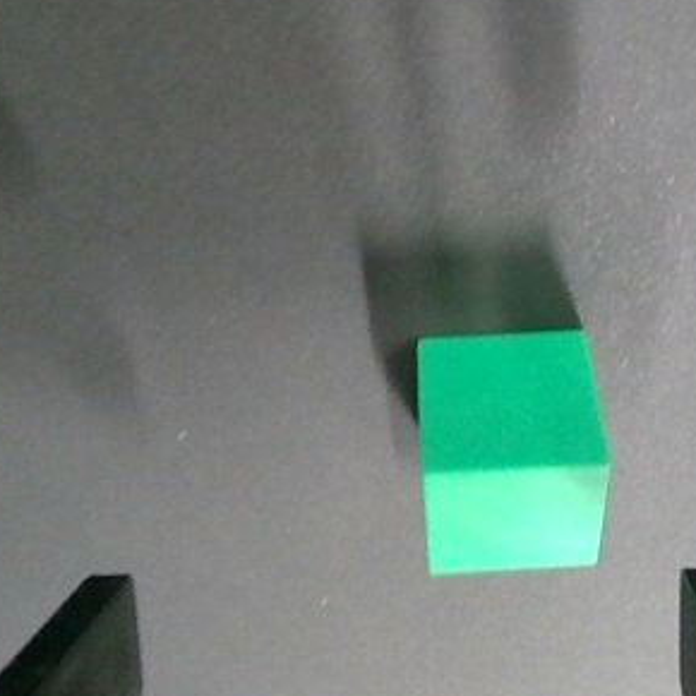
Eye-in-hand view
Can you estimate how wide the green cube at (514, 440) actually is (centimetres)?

3.4

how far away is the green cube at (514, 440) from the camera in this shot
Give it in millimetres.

174

